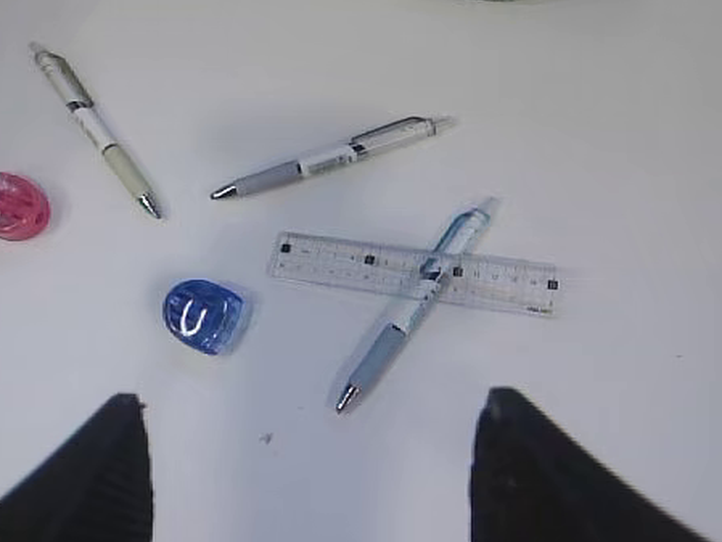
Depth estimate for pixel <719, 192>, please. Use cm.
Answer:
Roughly 45.5 cm from the viewpoint.
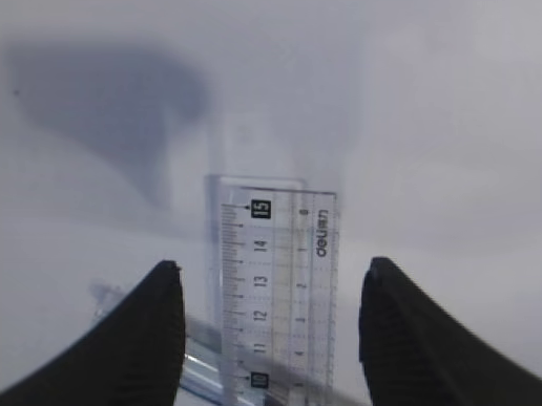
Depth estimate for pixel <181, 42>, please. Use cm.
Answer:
Roughly 13.4 cm from the viewpoint.
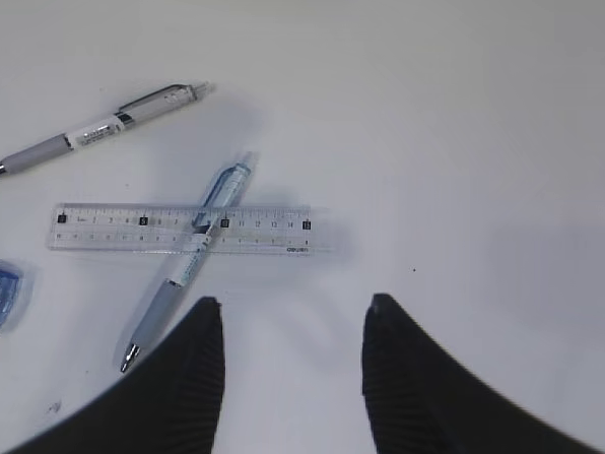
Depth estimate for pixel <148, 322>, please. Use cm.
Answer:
Roughly 28.8 cm from the viewpoint.
